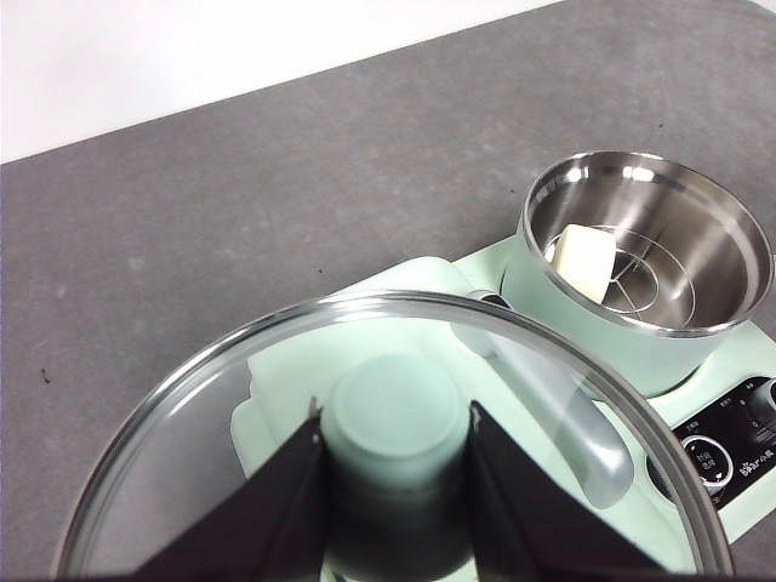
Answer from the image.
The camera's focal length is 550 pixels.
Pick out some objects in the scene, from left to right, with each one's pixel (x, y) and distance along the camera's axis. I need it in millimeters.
- light green induction cooker: [279, 394], 179 mm
- white block: [585, 256], 365 mm

